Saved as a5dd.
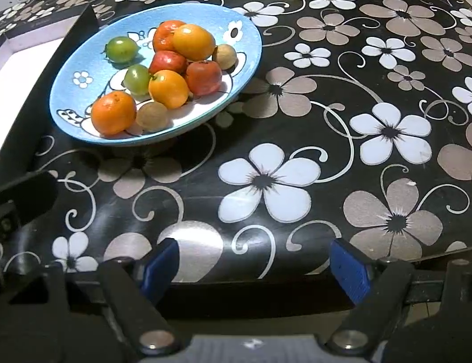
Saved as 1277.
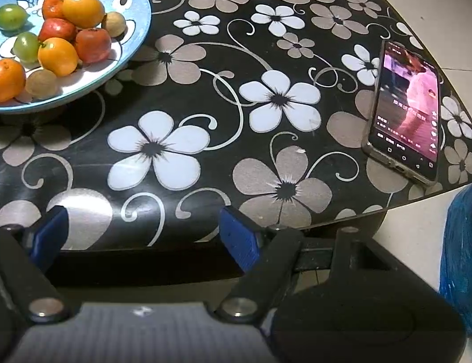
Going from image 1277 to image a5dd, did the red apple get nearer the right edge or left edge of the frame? right edge
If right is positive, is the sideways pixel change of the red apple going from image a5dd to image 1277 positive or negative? negative
